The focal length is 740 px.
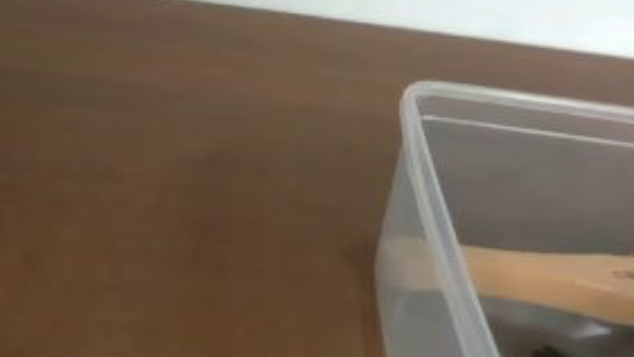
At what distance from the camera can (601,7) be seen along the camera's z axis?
652 millimetres

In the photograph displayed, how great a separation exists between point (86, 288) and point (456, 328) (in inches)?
6.83

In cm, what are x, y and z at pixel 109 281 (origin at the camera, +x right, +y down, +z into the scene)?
(-9.7, 4.8, 33.4)

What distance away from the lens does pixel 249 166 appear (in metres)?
0.432

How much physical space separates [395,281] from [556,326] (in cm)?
9.4

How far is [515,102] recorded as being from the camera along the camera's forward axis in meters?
0.340

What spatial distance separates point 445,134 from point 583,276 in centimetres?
8.8

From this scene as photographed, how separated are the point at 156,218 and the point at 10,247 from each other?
0.076m

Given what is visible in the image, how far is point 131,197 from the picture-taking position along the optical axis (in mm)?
386

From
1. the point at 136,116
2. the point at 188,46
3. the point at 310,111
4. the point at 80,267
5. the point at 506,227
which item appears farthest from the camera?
the point at 188,46

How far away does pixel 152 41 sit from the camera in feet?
1.763

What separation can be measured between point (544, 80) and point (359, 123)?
18.8 cm

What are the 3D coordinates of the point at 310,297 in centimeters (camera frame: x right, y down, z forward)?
(-0.5, 5.6, 35.7)

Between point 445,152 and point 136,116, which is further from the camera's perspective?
point 136,116

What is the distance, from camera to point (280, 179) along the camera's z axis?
1.405 feet

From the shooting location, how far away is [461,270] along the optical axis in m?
0.246

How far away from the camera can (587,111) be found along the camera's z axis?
13.69 inches

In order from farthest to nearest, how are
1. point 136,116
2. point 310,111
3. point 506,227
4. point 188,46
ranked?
point 188,46
point 310,111
point 136,116
point 506,227

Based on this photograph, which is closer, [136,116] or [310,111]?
[136,116]

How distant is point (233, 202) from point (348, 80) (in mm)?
179

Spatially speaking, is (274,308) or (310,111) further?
(310,111)

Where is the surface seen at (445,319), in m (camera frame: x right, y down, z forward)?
(0.039, 0.044, 0.245)

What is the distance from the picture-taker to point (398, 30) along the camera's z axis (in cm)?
63.7
